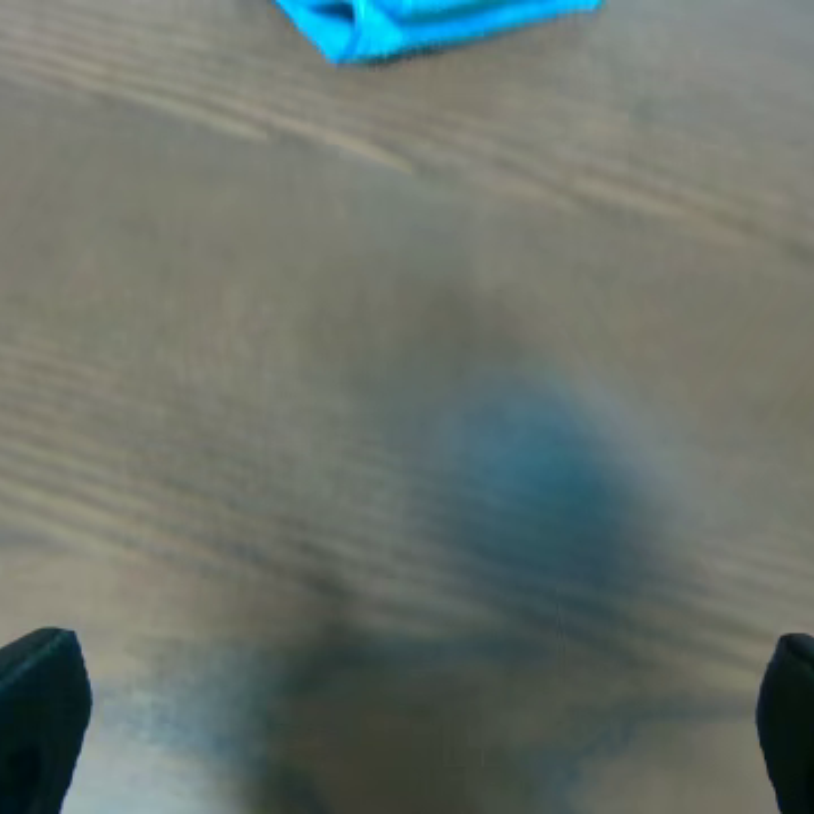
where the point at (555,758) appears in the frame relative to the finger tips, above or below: below
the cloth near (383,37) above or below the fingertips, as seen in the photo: above
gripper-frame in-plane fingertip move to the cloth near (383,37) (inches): left: 0.6 / up: 3.0
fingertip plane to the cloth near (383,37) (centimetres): 28.3
